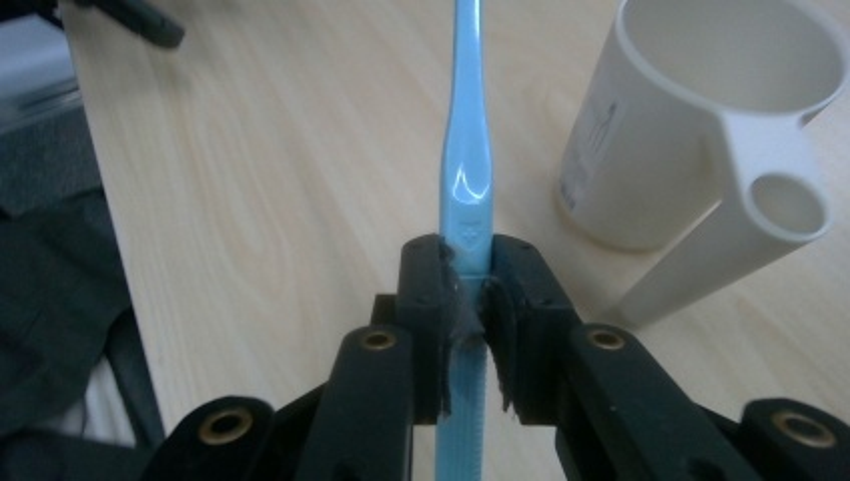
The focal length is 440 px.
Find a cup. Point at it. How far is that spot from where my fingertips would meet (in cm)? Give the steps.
Where the fingertips would meet: at (458, 265), depth ≈ 11.2 cm
Cup: at (692, 129), depth ≈ 13.5 cm
Ahead = object depth − fingertip depth = 13.5 − 11.2 = 2.3 cm
Right of the fingertips ≈ 7.5 cm
Down from the fingertips ≈ -4.1 cm
Total distance = √(ahead² + right² + down²) = √(2.3² + 7.5² + (-4.1)²) = 8.9 cm
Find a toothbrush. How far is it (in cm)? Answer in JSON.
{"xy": [466, 151], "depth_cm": 9.3}
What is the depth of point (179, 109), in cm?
25.9
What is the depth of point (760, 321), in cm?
20.2
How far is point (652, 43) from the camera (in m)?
0.176
